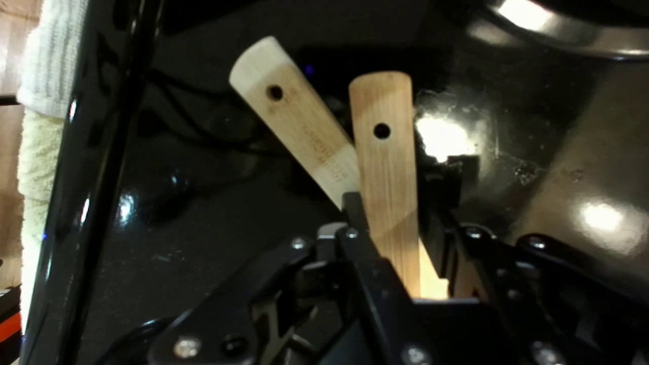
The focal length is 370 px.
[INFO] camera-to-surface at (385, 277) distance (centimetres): 10
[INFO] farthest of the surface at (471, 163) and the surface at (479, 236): surface at (471, 163)
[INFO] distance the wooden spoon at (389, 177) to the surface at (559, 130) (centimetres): 8
